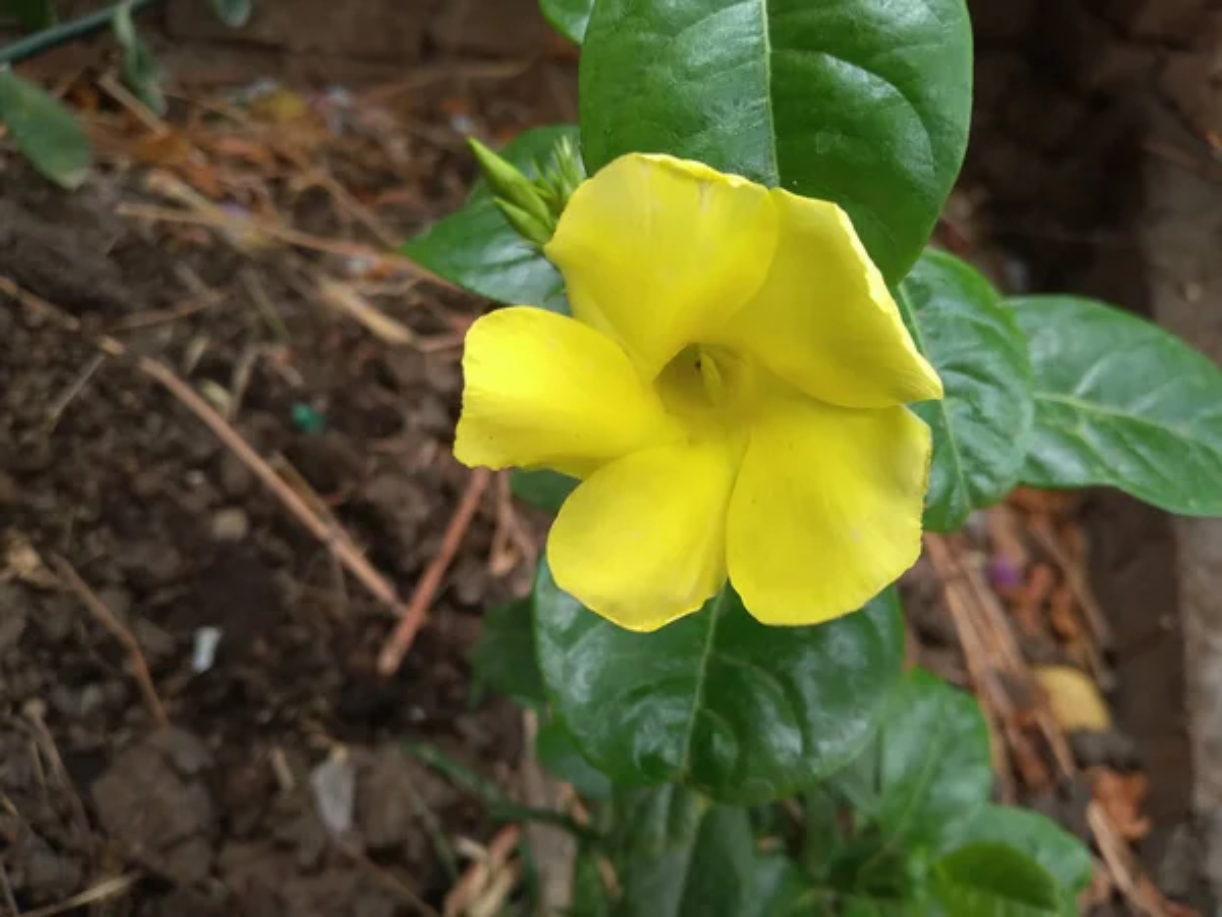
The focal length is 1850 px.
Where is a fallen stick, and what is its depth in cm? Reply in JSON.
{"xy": [432, 575], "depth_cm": 45.4}
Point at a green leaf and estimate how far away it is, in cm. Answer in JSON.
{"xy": [719, 693], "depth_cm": 29.2}
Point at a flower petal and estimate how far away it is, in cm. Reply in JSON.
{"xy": [825, 508], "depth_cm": 24.0}
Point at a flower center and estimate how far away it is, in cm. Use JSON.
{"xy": [707, 386], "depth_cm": 25.9}
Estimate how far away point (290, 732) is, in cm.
41.1
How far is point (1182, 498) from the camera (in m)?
0.315
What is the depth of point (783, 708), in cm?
29.2
